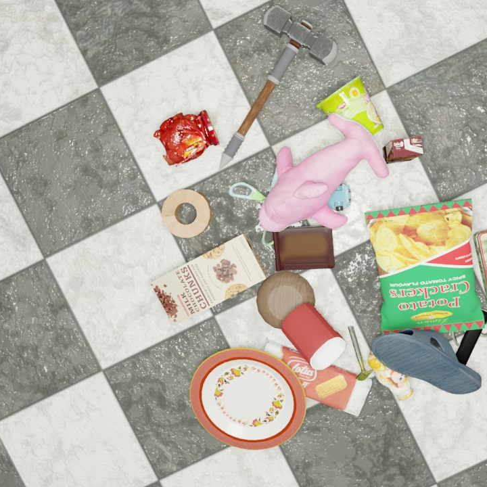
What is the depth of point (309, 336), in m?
1.142
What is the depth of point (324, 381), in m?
1.197
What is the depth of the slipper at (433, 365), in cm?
116.8
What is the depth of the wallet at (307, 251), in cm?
120.3
